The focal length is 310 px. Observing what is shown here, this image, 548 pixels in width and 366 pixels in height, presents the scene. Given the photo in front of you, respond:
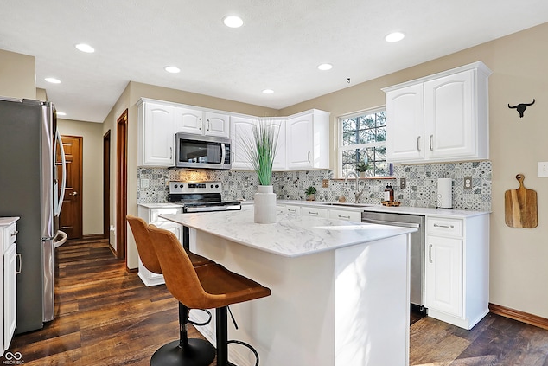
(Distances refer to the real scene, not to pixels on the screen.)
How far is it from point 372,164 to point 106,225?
5.36 meters

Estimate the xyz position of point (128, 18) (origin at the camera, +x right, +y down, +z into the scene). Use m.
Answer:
(-1.14, -1.29, 2.46)

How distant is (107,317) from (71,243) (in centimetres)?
397

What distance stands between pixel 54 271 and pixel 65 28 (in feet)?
6.64

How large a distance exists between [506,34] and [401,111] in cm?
102

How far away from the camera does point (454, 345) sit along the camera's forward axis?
2212 millimetres

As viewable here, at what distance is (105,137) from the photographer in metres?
6.15

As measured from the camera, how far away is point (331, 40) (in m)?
2.82

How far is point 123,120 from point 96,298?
251 cm

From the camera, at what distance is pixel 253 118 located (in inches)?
188

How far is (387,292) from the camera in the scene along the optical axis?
1.60 meters

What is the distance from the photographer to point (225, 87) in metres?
4.21

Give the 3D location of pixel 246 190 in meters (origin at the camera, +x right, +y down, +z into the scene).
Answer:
(-0.44, 0.13, 5.06)

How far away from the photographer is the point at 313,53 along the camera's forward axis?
3.10 metres

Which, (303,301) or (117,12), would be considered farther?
(117,12)

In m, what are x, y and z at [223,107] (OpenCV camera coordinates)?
(-0.77, -1.14, 4.75)

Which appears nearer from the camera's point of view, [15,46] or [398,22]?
[398,22]

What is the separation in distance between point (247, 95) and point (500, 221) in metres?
3.42

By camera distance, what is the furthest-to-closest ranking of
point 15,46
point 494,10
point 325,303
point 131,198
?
point 131,198 > point 15,46 > point 494,10 > point 325,303

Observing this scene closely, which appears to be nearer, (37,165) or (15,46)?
(37,165)

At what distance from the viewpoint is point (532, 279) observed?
8.44 feet

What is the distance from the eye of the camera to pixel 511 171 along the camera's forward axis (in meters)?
2.69

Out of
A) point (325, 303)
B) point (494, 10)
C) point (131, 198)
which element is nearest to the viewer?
point (325, 303)
